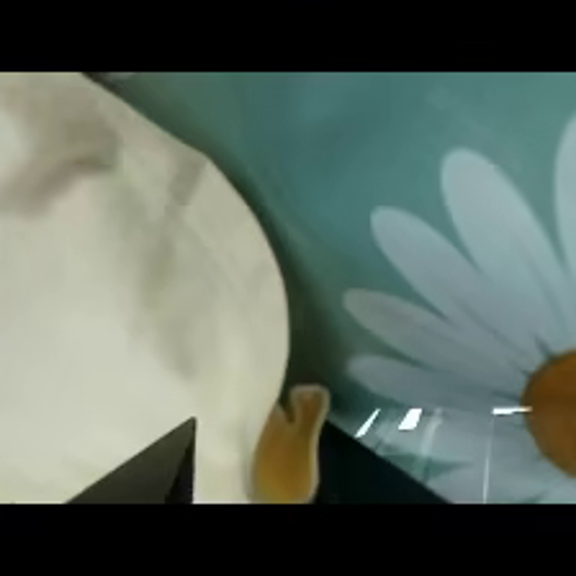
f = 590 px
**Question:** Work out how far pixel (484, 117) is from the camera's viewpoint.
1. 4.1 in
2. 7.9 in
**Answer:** 1.

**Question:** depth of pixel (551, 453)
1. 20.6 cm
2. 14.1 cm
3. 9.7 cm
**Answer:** 2.

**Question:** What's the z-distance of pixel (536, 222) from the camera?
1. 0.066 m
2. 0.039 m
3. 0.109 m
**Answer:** 3.

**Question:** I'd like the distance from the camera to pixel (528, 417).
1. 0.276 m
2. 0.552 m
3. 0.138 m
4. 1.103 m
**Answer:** 3.

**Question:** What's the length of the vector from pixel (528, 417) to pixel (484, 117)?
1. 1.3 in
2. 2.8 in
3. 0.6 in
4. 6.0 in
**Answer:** 2.

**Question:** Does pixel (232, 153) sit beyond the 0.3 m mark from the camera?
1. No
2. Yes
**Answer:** 1.

